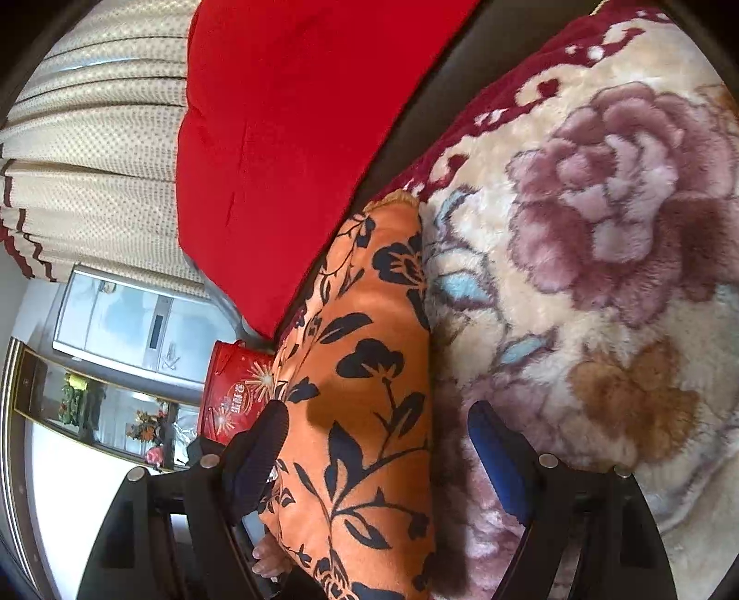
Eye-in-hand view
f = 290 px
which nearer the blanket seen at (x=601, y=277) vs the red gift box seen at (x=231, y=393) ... the blanket
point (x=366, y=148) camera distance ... 34 centimeters
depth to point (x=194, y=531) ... 4 centimeters
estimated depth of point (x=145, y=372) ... 110 centimeters
